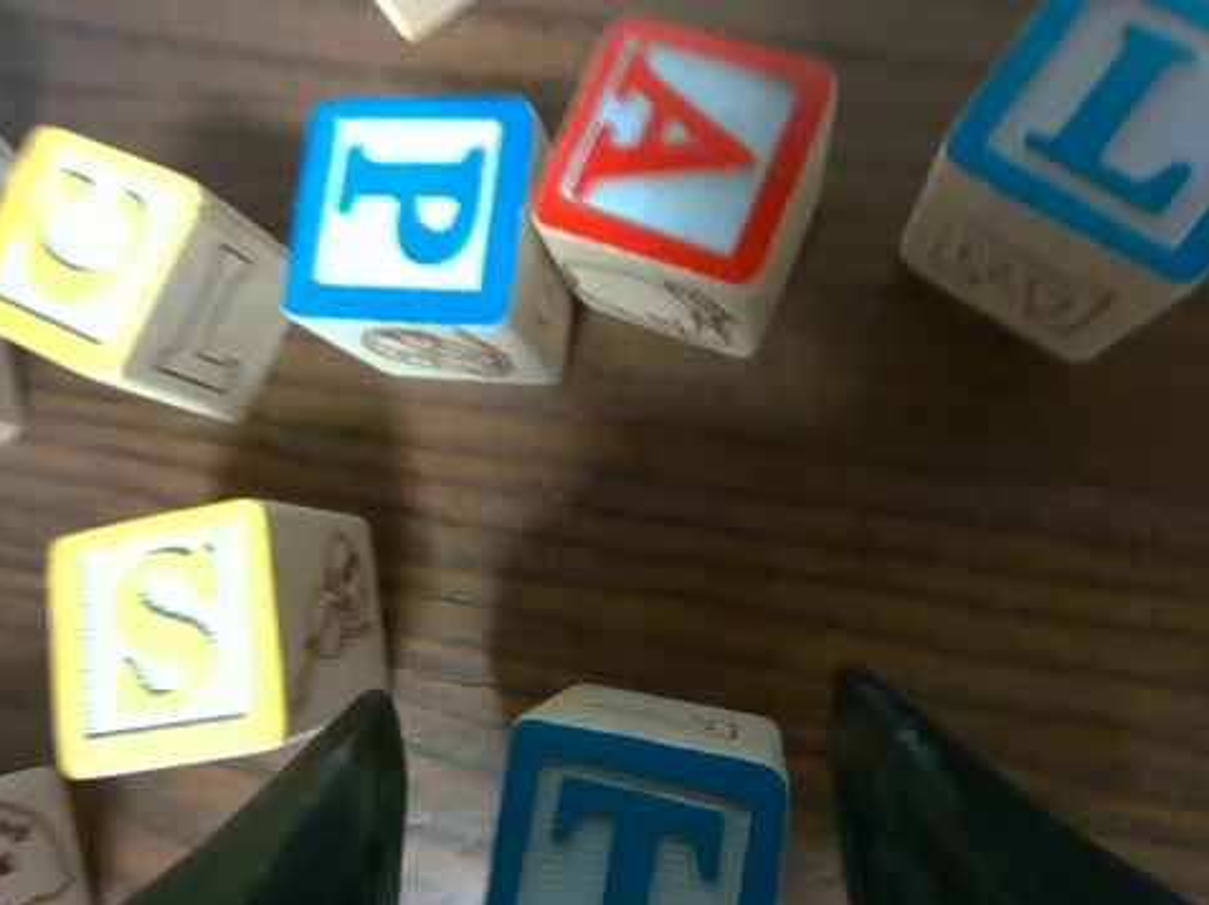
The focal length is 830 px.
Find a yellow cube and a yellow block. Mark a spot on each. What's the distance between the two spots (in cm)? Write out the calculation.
Yellow cube: pixel (216, 632), depth ≈ 9.8 cm
Yellow block: pixel (87, 226), depth ≈ 11.1 cm
Offset in the image plane ≈ 5.7 cm
Depth offset = 11.1 - 9.8 = 1.3 cm
Distance = √(offset in the image plane² + depth offset²) = √(5.7² + 1.3²) = 5.8 cm
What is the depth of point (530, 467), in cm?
12.6
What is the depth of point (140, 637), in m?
0.10
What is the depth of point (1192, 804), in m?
0.10
